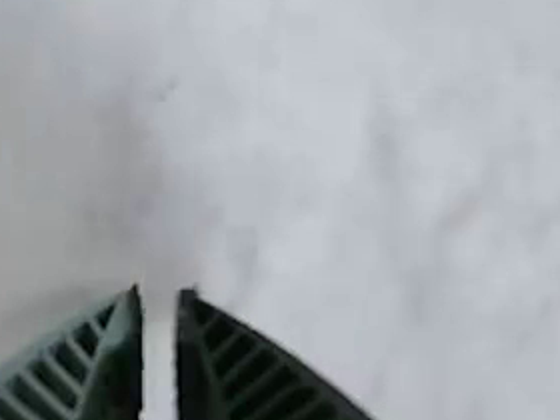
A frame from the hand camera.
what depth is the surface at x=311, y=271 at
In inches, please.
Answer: Roughly 4.8 inches.
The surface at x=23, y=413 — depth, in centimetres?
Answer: Roughly 9.9 centimetres.
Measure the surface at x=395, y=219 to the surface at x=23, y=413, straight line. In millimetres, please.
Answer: Roughly 53 millimetres.
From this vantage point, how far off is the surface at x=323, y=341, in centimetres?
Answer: Roughly 12.6 centimetres.
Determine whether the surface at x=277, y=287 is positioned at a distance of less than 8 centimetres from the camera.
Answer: No.
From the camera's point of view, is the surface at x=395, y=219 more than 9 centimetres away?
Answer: Yes.
